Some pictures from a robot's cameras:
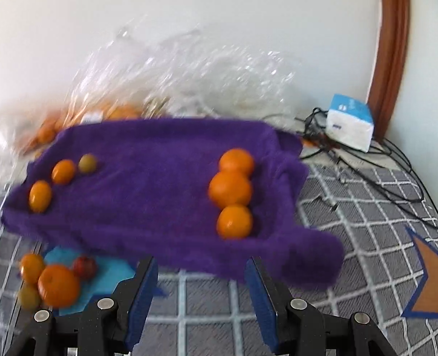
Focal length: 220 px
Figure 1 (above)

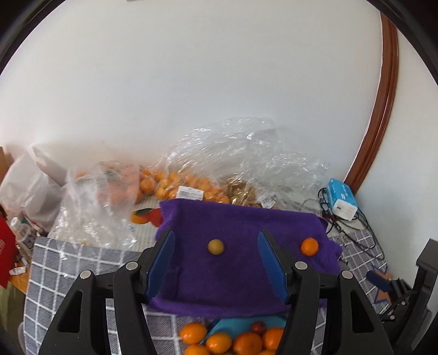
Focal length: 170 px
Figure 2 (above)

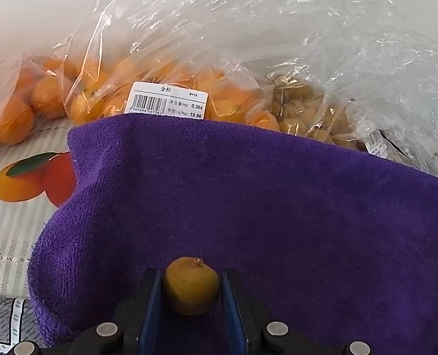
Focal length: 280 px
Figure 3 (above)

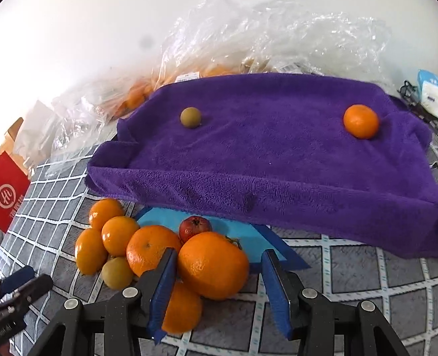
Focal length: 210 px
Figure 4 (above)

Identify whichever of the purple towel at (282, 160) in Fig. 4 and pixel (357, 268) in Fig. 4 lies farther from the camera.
I think the purple towel at (282, 160) in Fig. 4.
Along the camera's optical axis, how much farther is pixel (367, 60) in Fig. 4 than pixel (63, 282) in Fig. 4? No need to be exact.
11 centimetres.
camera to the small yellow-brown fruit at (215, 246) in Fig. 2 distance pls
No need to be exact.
27 centimetres.
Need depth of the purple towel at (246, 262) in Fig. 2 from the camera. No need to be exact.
Somewhere near 27 centimetres.
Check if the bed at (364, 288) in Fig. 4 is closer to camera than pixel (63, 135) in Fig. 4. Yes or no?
yes
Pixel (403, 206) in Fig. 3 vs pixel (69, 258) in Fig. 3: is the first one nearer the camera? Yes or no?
no
